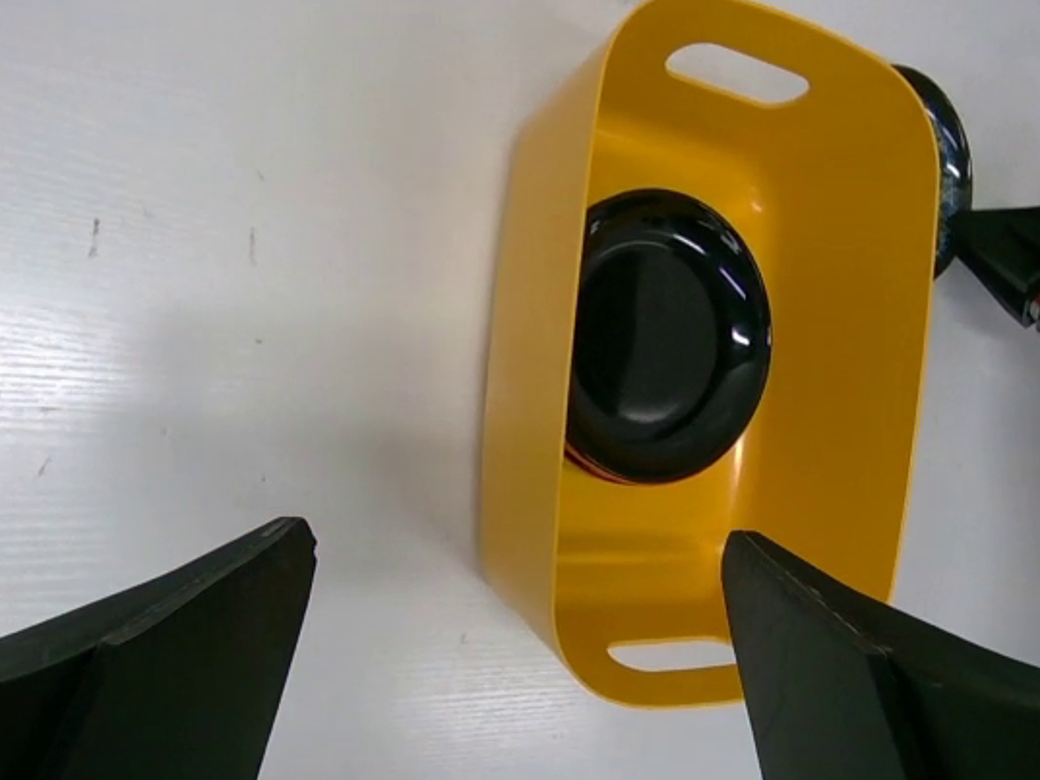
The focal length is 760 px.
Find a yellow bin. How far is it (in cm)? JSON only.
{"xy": [825, 177], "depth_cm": 43.4}
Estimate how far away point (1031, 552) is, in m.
0.652
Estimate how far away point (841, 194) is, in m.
0.429
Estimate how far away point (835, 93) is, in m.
0.386
